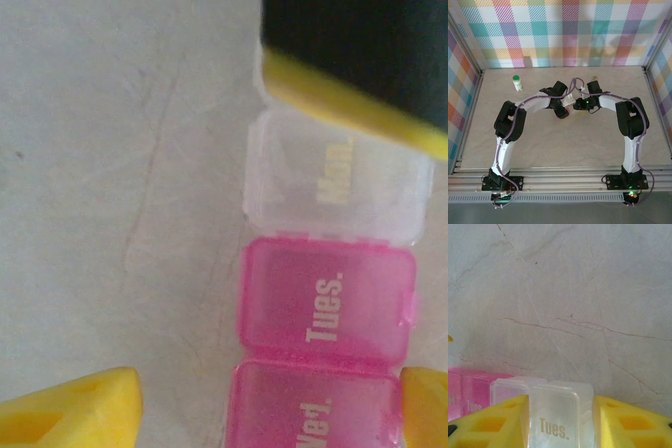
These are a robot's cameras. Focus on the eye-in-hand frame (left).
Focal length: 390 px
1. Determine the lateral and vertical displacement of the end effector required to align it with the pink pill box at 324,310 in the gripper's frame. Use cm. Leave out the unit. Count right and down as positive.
(1.3, -1.9)
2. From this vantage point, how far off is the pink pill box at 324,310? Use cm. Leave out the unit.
8.9
